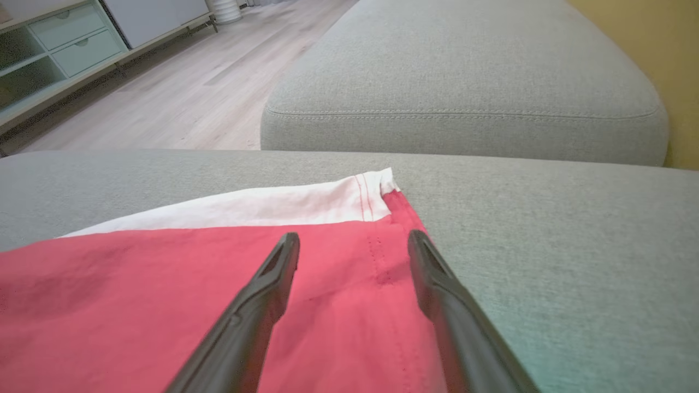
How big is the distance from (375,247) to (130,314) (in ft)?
0.414

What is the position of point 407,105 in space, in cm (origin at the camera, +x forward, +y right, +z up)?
(35.1, 7.5, 14.8)

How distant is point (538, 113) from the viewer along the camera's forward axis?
311 millimetres

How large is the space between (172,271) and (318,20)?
255.1cm

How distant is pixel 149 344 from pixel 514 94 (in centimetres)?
41.5

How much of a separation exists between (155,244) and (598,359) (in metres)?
0.225

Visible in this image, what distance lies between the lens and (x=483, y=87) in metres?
0.336

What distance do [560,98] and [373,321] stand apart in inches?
14.23

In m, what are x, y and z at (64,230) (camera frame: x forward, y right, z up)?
(0.200, -0.222, -0.009)

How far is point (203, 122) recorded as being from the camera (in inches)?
46.49

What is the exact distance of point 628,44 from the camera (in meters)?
0.398

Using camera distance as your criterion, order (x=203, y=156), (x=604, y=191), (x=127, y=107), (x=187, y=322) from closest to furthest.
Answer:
(x=187, y=322) → (x=604, y=191) → (x=203, y=156) → (x=127, y=107)

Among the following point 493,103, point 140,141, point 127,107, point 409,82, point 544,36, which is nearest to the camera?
point 493,103

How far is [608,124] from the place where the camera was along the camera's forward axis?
0.966ft

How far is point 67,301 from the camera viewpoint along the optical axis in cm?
13.4

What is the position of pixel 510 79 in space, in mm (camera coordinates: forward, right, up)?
(336, 203, 176)

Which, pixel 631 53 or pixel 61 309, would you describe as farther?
pixel 631 53

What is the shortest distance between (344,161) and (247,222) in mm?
100

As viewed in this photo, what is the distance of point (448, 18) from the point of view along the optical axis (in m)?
0.502

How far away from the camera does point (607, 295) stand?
119 mm

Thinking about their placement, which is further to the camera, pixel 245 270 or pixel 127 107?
pixel 127 107

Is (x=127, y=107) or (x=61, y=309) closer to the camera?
(x=61, y=309)

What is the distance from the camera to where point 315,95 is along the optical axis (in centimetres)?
39.0
